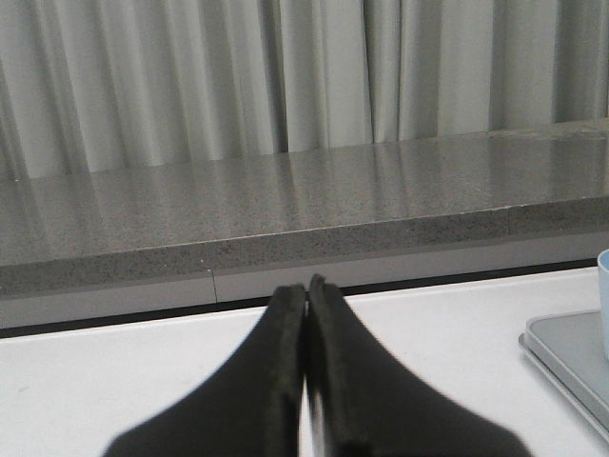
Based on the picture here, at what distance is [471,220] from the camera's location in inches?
22.93

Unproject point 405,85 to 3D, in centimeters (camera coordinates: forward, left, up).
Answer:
(114.8, -24.7, 29.9)

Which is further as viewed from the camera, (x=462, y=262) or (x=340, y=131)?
(x=340, y=131)

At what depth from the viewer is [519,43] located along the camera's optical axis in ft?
3.81

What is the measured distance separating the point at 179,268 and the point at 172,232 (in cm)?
6.2

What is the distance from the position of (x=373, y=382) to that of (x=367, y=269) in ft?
1.75

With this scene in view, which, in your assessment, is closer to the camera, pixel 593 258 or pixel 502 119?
pixel 593 258

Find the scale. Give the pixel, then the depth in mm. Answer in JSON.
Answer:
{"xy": [566, 357], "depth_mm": 383}

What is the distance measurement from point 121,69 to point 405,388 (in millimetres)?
1170

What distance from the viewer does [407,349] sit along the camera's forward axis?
479 millimetres

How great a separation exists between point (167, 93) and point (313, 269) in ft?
2.36

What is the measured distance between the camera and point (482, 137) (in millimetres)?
1112

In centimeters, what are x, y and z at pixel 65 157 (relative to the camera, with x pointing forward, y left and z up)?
(115.8, 59.1, 12.3)

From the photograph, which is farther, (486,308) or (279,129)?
(279,129)

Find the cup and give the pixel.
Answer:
(603, 303)

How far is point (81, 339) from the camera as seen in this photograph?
0.56 meters

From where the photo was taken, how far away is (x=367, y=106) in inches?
46.07

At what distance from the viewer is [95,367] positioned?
0.50 metres

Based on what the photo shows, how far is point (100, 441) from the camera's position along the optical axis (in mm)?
398
